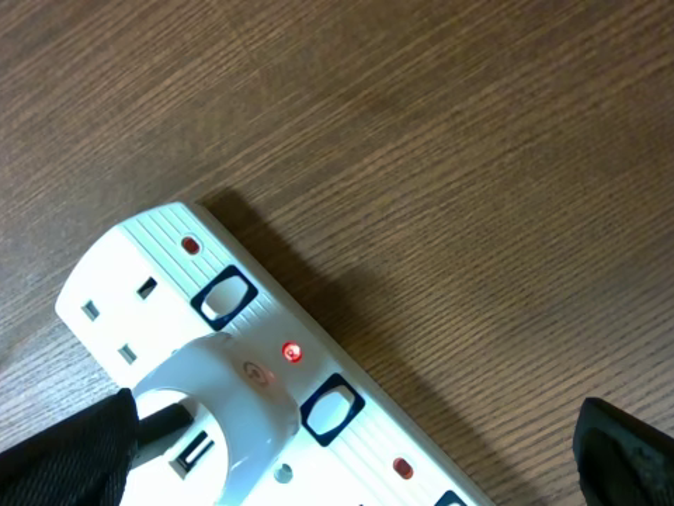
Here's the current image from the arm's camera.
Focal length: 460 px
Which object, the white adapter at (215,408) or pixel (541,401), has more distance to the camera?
Pixel (541,401)
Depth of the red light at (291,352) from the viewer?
About 0.158 meters
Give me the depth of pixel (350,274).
About 0.176 meters
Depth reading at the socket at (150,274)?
About 0.166 meters
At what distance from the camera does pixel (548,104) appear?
About 0.160 meters
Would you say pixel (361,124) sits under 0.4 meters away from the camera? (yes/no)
Yes
